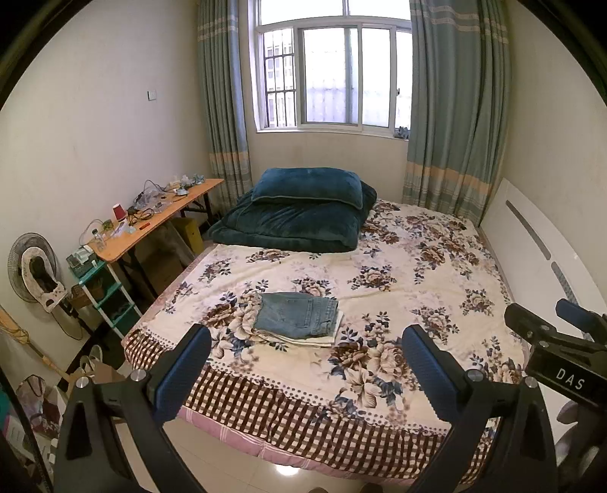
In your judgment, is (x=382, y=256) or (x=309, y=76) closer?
(x=382, y=256)

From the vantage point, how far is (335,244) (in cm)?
120.6

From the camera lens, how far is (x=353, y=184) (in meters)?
1.340

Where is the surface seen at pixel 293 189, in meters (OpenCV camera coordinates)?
(-0.072, -0.397, 1.315)

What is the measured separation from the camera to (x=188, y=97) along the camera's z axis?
157.6cm

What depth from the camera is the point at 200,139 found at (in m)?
1.899

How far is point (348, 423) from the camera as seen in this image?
56.4cm

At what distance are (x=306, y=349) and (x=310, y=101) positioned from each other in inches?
77.56

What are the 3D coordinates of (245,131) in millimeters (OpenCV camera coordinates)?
(-560, -1171, 1899)

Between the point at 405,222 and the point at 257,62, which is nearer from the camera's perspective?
the point at 405,222

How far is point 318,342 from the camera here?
778mm

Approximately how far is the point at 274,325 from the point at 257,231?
0.643 m

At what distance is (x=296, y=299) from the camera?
0.886m

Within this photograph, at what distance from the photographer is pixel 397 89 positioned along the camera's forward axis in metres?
1.415

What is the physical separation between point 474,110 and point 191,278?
85.38 inches

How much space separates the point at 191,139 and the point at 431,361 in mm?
2358

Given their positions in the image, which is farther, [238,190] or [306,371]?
[238,190]
